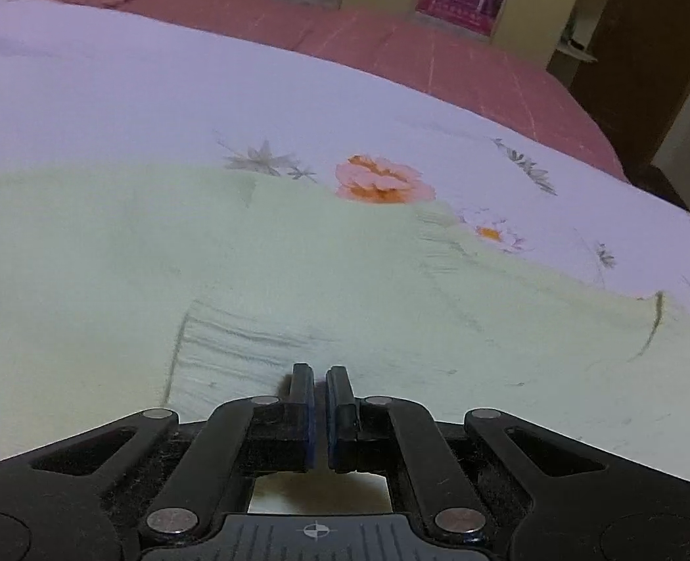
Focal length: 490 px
How far away from the viewer does point column 483, row 6 sit in m? Leave out the unit.
1.99
Would you say point column 284, row 37 lies more than 0.5 m from where the camera is?
yep
How far is point column 483, row 6 to point column 570, row 117 in m? Leave out the unit.
1.10
what is distance of point column 666, row 158 to the camera
(in m) Leave out the unit.
2.74
What's the z-distance of point column 569, row 69 from the camera in m? Leave out the unit.
2.42
I'd like to know the distance between point column 646, row 139 and point column 683, row 74. (in m) Leave out the unit.
0.52
I wonder if point column 683, row 74 is further away from the camera than point column 570, row 117.
yep
